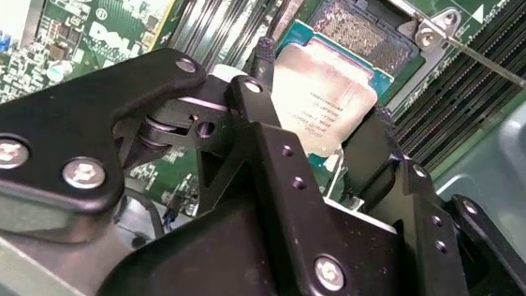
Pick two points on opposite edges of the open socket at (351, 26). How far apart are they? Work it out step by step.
Actual size ≈ 5.3 cm
Edges: (319, 6), (409, 64)
Apparent size = √((409 - 319)² + (64 - 6)²) = 107 px
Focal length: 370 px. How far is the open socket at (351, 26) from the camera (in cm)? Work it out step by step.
Depth = focal length · actual size / apparent size = 370 · 5.3 / 107 = 18.3 cm
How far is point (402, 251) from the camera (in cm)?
8.5
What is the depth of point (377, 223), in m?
0.092
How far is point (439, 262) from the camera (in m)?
0.078
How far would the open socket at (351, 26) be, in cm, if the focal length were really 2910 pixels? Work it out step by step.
Depth = focal length · actual size / apparent size = 2910 · 5.3 / 107 = 144.1 cm
